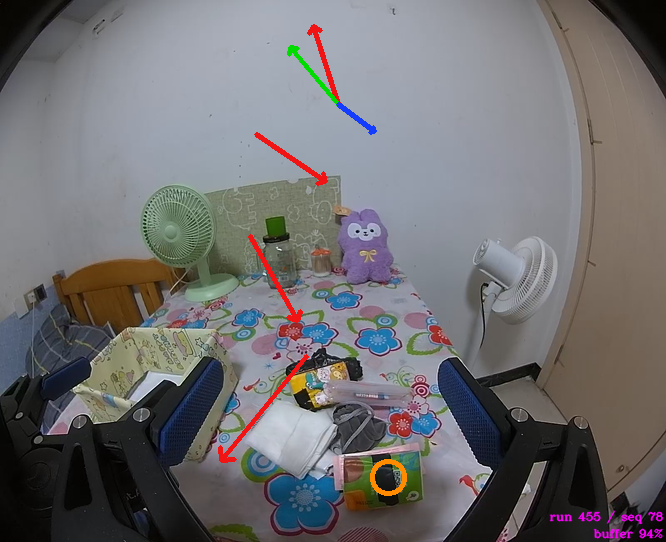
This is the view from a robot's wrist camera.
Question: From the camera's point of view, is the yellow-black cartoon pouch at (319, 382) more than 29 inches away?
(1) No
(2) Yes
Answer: (1)

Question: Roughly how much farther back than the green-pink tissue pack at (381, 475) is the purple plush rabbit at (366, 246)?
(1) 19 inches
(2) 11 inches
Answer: (1)

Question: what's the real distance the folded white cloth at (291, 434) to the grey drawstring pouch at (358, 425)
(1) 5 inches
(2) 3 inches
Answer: (2)

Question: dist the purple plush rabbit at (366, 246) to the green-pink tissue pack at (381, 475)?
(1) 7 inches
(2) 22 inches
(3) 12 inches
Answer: (2)

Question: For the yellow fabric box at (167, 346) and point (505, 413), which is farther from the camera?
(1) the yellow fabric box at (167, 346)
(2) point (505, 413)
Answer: (1)

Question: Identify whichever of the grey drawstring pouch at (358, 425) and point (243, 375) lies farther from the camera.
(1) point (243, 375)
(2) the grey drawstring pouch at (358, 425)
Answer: (1)

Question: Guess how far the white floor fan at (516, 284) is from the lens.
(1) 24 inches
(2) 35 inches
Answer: (1)

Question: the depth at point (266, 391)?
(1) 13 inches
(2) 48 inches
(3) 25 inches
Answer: (1)

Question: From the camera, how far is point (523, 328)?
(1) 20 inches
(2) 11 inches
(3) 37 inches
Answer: (3)

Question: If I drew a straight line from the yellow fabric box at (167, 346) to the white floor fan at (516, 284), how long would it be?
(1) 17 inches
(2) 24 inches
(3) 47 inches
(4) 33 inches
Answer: (4)

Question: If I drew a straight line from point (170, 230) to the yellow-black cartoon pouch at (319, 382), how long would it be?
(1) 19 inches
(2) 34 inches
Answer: (1)

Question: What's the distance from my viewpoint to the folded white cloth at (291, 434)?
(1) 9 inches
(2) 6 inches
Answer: (1)

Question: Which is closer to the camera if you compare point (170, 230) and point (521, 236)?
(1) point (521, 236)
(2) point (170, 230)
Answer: (2)

